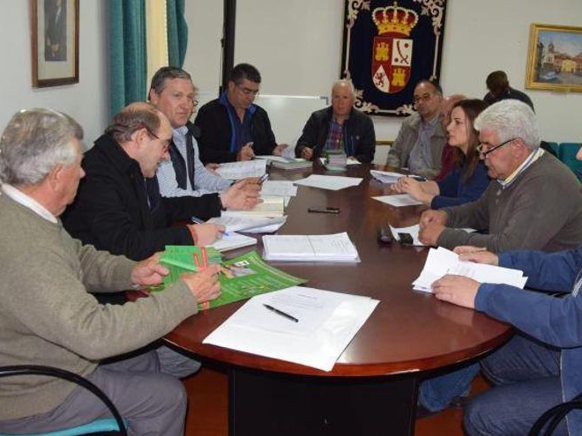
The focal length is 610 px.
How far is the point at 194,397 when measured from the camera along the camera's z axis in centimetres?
268

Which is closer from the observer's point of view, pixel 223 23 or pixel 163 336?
pixel 163 336

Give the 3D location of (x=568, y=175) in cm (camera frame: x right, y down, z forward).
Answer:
(103, -16, 220)

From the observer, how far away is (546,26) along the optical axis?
6379 millimetres

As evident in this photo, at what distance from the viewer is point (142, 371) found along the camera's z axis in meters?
1.80

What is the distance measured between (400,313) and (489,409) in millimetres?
410

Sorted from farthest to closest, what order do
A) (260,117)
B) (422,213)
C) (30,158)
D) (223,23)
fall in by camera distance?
(223,23)
(260,117)
(422,213)
(30,158)

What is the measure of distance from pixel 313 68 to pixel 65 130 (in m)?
5.21

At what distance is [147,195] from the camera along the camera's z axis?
2312 mm

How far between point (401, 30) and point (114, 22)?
3.64 metres

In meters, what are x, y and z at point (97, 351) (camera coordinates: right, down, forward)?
(-0.43, 0.30, 1.38)

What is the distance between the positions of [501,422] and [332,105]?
3557 millimetres

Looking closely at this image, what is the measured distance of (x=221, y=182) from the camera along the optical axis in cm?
328

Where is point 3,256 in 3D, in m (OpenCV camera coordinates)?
(-0.63, 0.09, 1.37)

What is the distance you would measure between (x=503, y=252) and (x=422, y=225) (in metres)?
0.39

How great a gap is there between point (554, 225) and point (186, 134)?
6.08 ft

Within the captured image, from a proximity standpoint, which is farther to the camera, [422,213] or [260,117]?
[260,117]

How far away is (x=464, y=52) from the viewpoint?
647 cm

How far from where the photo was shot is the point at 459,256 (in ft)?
6.60

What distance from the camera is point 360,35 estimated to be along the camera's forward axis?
20.9 ft

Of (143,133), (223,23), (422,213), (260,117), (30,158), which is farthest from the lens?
(223,23)

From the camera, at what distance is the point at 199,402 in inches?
104
